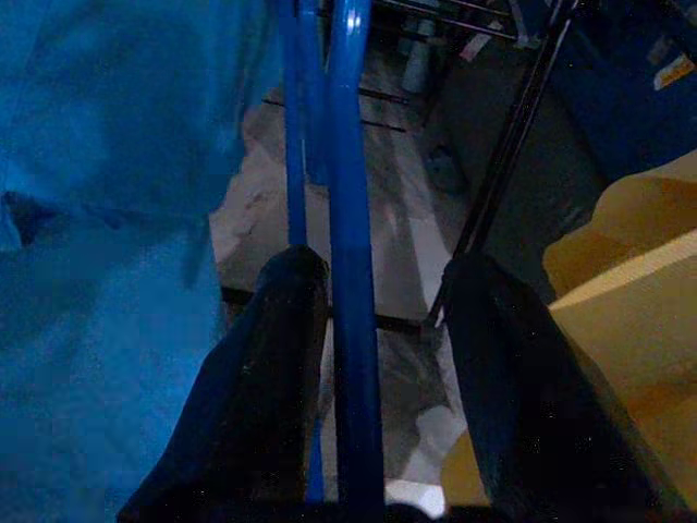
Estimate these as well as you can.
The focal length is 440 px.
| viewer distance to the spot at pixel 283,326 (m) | 0.07 |
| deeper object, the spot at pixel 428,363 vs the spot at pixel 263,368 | spot at pixel 428,363 |
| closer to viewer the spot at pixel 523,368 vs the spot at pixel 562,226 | spot at pixel 523,368 |
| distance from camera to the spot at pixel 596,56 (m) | 0.62 |
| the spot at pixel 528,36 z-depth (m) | 0.60 |
